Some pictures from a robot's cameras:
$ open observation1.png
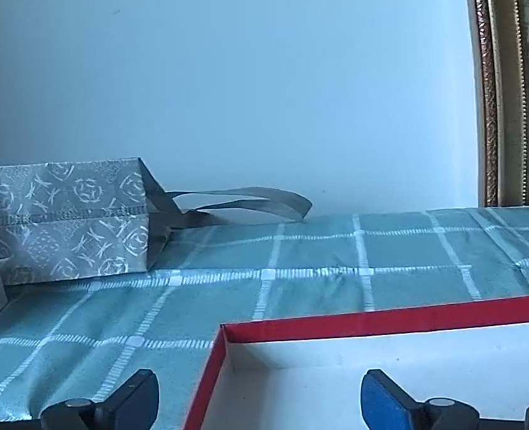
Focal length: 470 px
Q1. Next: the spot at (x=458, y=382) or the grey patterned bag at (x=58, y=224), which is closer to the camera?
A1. The spot at (x=458, y=382).

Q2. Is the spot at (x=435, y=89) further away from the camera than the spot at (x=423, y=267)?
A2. Yes.

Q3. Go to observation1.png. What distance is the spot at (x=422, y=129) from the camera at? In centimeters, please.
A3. 66.8 cm.

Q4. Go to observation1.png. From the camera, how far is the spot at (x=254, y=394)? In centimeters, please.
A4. 26.8 cm.

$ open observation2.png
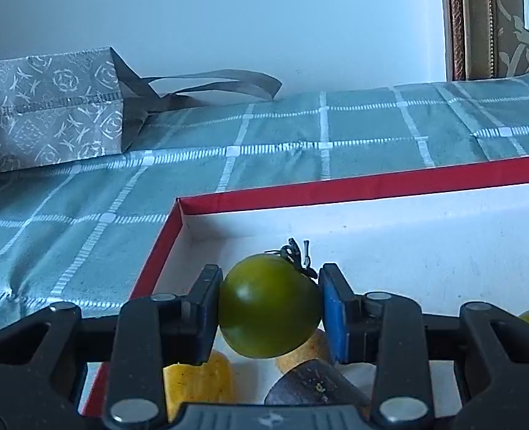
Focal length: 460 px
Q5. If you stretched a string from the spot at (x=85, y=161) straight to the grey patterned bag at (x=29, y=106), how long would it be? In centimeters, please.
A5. 9.5 cm.

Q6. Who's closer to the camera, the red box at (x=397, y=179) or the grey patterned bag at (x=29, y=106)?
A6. The red box.

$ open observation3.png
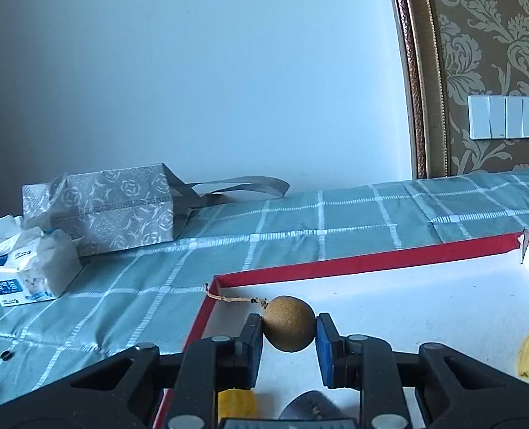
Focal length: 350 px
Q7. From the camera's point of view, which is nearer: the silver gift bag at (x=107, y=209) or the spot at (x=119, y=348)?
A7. The spot at (x=119, y=348).

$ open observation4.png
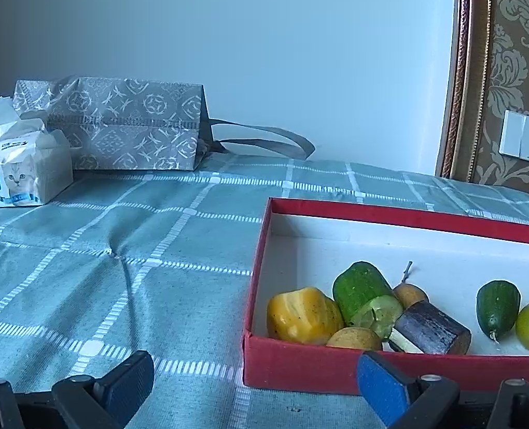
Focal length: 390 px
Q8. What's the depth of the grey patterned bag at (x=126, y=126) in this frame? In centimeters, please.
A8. 49.7 cm.

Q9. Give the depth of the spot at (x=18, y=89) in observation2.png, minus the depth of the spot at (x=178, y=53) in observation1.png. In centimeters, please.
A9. -24.1 cm.

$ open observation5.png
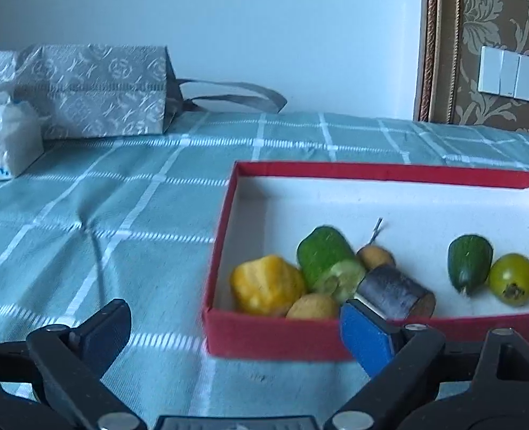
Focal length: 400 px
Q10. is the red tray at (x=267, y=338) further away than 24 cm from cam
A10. No.

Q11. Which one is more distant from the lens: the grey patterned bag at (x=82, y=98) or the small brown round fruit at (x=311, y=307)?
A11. The grey patterned bag.

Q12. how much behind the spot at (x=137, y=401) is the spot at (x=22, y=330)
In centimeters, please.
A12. 2.9 cm.

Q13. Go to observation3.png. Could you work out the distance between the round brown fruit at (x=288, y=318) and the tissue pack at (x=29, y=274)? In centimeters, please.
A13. 42.0 cm.

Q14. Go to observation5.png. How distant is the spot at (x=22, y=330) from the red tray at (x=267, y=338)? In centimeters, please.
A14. 14.4 cm.

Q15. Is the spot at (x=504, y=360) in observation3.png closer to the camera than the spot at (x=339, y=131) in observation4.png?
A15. Yes.

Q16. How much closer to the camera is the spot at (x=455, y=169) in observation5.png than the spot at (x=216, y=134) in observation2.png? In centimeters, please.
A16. 15.2 cm.

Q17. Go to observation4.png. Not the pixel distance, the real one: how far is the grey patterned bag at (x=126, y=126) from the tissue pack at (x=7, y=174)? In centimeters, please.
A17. 17.9 cm.

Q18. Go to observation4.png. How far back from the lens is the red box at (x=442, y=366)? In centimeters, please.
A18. 15.9 cm.

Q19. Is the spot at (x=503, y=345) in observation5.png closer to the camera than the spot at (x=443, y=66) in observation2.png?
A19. Yes.

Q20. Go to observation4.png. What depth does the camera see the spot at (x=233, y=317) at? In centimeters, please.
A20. 23.3 cm.

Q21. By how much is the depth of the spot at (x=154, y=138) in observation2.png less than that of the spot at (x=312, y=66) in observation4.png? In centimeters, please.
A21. 21.1 cm.

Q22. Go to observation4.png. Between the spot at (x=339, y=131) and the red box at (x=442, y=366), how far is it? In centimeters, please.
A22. 64.5 cm.

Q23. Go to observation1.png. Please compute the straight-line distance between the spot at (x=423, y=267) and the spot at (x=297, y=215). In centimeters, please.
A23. 19.8 cm.

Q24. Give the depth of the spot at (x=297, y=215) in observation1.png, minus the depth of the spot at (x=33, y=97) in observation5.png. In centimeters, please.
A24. 12.3 cm.

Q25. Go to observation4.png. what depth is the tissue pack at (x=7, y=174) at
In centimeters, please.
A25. 36.7 cm.

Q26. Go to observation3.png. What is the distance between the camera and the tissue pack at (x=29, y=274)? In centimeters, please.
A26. 38.9 cm.

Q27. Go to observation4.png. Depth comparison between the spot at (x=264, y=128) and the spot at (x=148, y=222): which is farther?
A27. The spot at (x=264, y=128).

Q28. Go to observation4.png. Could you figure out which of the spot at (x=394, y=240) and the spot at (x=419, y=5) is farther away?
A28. The spot at (x=419, y=5).

